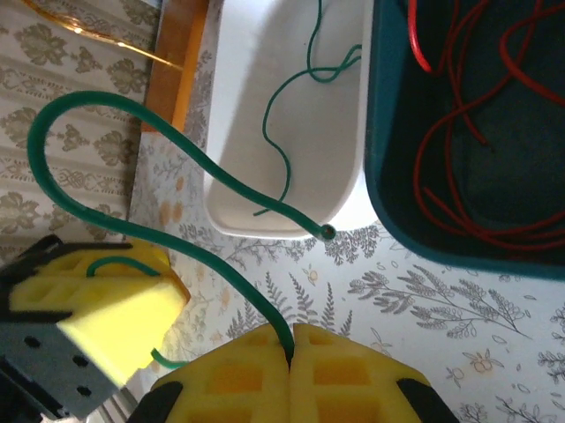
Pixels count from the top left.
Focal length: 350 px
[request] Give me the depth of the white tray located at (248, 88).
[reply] 0.318 metres
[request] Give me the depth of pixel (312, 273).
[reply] 0.277 metres
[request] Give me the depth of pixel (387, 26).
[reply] 0.182 metres
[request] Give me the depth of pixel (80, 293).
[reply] 0.130 metres
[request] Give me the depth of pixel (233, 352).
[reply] 0.074 metres
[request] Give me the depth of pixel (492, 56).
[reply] 0.195 metres
